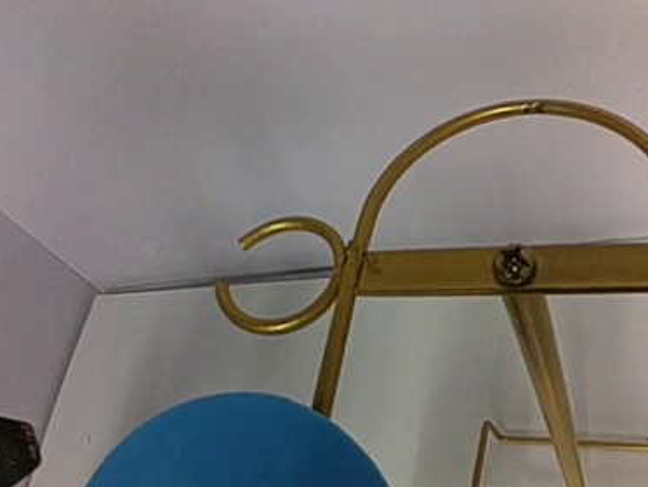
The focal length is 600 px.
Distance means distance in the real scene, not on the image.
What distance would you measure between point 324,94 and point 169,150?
0.165 m

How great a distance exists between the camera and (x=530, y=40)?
0.355m

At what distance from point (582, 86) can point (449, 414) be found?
0.272 meters

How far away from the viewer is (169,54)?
43.1 cm

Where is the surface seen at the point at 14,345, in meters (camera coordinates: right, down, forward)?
(-0.383, 0.117, 0.663)

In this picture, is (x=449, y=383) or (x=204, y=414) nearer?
(x=204, y=414)

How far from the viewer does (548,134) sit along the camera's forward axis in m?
0.415

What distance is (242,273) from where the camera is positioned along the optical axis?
26.34 inches

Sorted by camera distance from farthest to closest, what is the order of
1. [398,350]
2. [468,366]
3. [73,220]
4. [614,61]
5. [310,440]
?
1. [73,220]
2. [398,350]
3. [468,366]
4. [614,61]
5. [310,440]

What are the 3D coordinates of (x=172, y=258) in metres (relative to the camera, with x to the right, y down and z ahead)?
(-0.174, 0.015, 0.676)

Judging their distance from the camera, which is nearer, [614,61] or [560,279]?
[560,279]

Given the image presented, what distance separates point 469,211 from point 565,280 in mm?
398

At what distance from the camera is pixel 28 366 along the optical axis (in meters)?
0.677

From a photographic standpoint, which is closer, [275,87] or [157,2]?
[157,2]

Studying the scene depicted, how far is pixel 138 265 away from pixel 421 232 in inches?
14.13

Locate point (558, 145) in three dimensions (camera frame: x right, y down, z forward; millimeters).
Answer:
(174, -76, 421)

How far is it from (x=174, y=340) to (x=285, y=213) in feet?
0.686

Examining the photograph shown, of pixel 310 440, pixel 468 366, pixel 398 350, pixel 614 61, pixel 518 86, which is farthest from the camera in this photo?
pixel 398 350

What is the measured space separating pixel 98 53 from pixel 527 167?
1.153 feet

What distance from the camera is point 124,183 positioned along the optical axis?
57.7 cm

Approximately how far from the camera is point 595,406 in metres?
0.404

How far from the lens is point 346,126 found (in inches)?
17.96

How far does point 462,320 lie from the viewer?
500 millimetres
